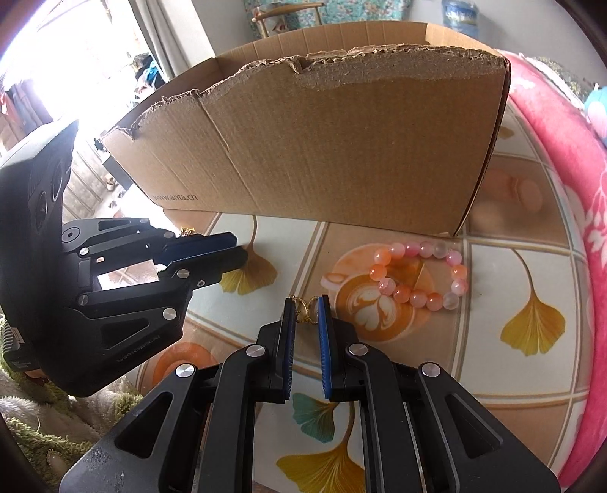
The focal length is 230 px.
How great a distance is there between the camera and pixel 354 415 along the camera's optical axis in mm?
94

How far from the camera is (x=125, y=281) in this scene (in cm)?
18.4

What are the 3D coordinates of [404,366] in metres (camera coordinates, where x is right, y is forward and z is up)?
(0.033, 0.070, -0.041)

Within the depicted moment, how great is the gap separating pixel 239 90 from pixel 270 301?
0.385 feet

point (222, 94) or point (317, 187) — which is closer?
point (222, 94)

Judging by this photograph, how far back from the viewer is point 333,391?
0.218 ft

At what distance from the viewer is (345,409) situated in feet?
0.317

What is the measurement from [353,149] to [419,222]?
2.41 inches

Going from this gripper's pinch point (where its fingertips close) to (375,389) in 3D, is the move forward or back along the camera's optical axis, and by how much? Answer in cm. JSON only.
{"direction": "back", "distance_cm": 7.0}

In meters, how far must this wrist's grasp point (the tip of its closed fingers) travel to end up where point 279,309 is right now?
0.020

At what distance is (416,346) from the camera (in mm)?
105

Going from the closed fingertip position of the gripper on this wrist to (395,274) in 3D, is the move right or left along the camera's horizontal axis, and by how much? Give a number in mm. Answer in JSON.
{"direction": "right", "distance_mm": 48}

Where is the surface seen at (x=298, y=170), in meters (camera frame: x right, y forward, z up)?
(-0.007, 0.123, 0.044)

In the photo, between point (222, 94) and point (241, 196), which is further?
point (241, 196)

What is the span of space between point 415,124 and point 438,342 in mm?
105

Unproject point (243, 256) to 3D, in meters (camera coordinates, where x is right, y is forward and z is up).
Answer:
(-0.044, 0.149, -0.004)

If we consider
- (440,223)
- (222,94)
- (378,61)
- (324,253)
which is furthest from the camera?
(324,253)

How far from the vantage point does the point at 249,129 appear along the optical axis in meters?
0.104

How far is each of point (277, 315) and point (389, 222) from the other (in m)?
0.089

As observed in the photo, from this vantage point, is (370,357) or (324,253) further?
(324,253)

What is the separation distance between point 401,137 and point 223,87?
83 millimetres

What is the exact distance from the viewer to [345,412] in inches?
3.77

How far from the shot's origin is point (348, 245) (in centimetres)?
14.7

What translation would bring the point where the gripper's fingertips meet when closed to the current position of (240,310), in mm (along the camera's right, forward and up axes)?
(-46, 11, -2)

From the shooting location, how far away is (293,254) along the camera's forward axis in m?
0.153

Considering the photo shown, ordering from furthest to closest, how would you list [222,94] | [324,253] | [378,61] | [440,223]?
1. [324,253]
2. [440,223]
3. [222,94]
4. [378,61]

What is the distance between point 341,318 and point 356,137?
3.64 inches
